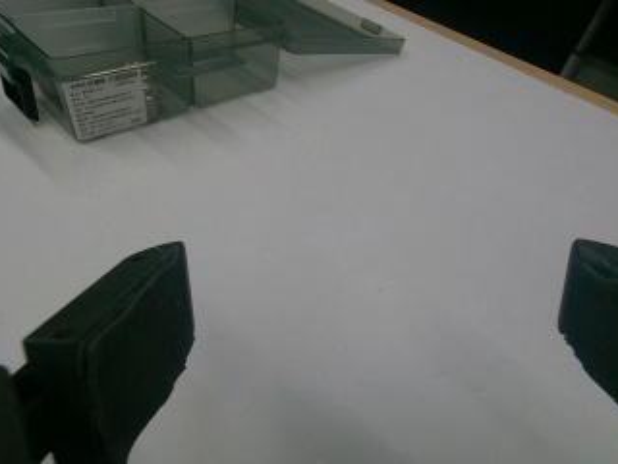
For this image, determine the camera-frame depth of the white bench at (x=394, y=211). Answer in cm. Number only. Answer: 20.7
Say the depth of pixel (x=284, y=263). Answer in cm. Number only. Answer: 17.3
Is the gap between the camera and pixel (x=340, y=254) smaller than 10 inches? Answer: yes
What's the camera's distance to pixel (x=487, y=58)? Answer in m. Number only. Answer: 0.382
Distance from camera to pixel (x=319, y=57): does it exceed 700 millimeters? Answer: no
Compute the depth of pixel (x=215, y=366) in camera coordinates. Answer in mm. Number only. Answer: 139
